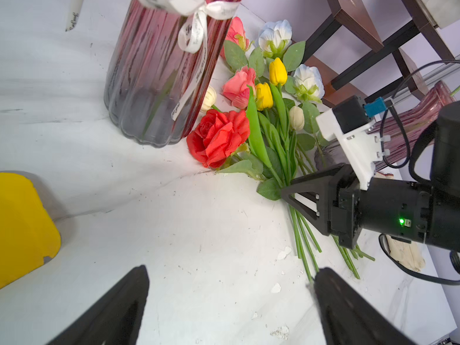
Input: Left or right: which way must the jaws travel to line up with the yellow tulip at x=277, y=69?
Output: right
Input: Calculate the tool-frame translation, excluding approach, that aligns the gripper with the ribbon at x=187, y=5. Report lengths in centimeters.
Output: left 2 centimeters and up 11 centimeters
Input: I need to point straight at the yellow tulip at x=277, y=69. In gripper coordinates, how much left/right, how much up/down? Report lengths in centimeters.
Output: right 8 centimeters and up 7 centimeters
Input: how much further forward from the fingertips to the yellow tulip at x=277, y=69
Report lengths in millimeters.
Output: 359 millimeters
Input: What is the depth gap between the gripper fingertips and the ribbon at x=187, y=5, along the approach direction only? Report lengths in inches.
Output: 2 inches
